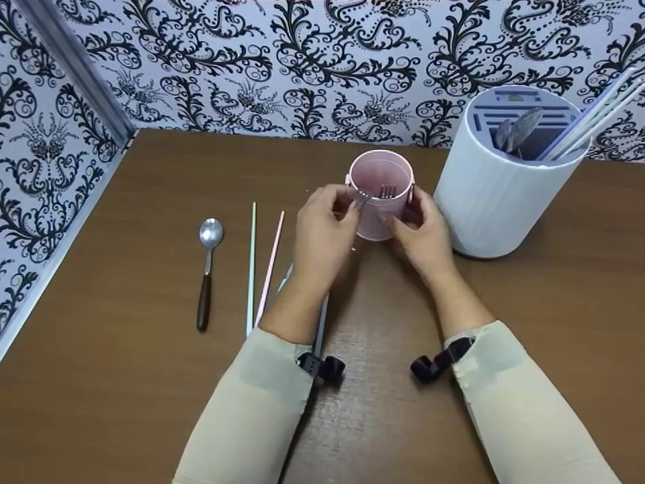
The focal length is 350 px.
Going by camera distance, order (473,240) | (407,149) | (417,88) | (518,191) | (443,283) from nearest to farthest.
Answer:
(518,191)
(443,283)
(473,240)
(417,88)
(407,149)

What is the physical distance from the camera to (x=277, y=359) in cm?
38.1

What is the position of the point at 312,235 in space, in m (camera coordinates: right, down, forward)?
(-0.011, -0.007, 0.415)

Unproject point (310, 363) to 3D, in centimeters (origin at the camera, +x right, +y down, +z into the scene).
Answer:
(-1.3, 13.8, 40.3)

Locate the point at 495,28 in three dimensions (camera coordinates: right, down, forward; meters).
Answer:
(0.237, -0.292, 0.465)

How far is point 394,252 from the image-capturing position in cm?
56.1

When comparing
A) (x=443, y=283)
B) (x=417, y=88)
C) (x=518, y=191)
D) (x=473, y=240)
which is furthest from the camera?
(x=417, y=88)

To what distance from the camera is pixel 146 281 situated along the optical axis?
55.7 cm

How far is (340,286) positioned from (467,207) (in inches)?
8.68

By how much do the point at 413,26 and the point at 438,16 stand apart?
35mm

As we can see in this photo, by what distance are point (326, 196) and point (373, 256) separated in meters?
0.168

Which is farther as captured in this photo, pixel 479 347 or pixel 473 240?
pixel 473 240

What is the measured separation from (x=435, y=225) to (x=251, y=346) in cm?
28.8

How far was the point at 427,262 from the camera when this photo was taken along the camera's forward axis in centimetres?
46.8

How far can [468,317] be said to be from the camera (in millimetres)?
435

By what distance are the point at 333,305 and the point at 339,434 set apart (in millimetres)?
171

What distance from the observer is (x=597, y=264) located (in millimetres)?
520

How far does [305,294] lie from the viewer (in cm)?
40.2

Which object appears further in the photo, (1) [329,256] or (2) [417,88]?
(2) [417,88]

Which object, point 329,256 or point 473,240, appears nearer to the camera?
point 329,256

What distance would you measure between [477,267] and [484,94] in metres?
0.256

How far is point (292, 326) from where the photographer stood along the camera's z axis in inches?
15.46

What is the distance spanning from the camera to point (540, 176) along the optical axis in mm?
379
